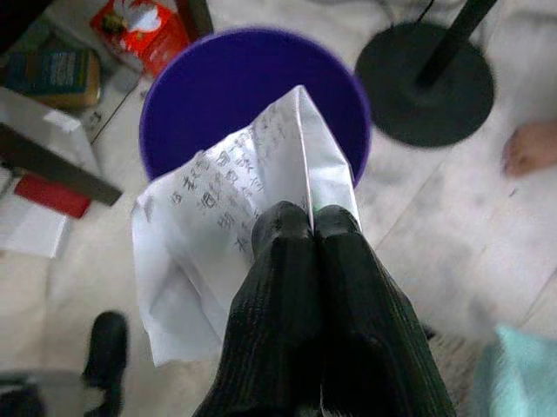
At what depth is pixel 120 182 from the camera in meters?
0.726

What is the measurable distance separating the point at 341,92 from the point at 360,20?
471mm

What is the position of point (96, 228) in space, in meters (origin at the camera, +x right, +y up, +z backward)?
(-0.368, -0.048, -0.707)

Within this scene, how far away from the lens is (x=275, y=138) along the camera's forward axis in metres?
0.129

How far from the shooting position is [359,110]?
1.405ft

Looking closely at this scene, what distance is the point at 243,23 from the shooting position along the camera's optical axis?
0.810 metres

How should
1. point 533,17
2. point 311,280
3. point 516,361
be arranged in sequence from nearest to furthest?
point 311,280 < point 516,361 < point 533,17

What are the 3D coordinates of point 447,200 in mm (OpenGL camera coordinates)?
(351, 10, -725)

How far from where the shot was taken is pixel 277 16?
81.8cm

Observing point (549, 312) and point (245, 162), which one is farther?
point (549, 312)

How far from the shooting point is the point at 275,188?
0.429ft

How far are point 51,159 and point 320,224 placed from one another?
1.793 ft

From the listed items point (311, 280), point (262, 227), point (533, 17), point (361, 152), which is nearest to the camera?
point (311, 280)

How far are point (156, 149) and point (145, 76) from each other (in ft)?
1.345

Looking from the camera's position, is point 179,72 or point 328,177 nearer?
point 328,177

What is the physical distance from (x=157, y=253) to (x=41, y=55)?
31.45 inches

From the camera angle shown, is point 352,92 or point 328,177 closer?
point 328,177

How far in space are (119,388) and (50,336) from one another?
172 mm

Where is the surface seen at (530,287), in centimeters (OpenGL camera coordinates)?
(50.0, -16.5, -69.3)

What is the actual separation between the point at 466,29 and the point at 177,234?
65.9cm

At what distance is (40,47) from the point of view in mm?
765

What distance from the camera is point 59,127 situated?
1.904 ft

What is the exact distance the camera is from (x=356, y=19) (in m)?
0.814
